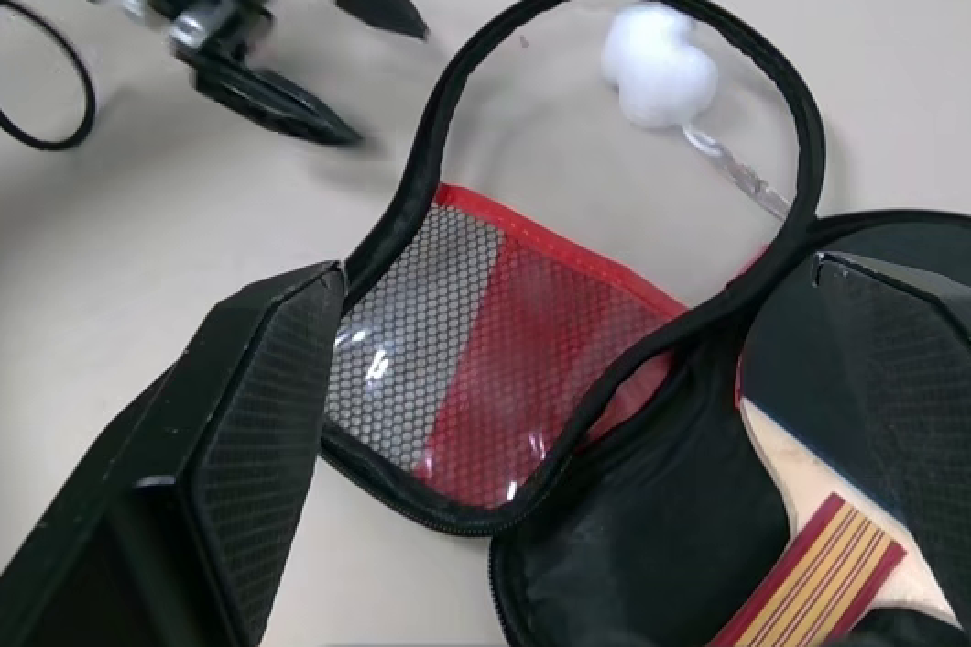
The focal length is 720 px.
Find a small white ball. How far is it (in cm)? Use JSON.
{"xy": [660, 63], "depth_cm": 34.3}
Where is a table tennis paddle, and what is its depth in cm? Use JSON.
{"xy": [825, 559], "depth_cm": 22.7}
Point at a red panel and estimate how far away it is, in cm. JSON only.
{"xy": [532, 332], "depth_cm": 28.2}
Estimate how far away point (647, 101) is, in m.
0.352
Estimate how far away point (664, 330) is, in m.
0.272
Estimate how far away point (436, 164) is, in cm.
31.6
